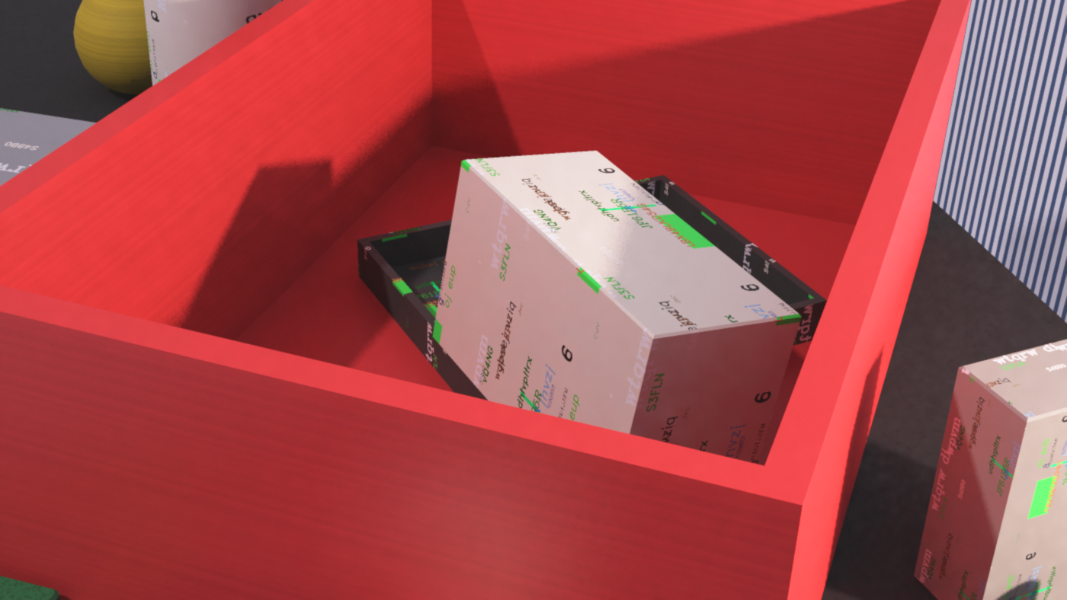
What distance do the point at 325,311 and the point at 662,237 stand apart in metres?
0.177

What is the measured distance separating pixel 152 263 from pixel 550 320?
146 mm

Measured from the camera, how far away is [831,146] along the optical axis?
69.1cm

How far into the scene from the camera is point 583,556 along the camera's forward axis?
367 millimetres

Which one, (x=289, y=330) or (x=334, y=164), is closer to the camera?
(x=289, y=330)

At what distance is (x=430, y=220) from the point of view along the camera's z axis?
0.696 m

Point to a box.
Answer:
(607, 307)

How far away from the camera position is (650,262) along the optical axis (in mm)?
489

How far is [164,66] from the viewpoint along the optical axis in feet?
2.162

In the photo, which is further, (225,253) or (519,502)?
(225,253)

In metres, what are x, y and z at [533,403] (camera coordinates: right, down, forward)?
(0.000, 0.036, 0.511)

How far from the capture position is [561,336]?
491 millimetres

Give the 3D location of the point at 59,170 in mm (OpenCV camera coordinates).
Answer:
(-148, -40, 468)

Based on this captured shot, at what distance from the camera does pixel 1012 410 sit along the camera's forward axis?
436mm

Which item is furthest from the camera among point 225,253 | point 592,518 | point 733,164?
point 733,164

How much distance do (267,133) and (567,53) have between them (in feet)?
0.590

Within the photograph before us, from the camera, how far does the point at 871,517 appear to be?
20.63 inches
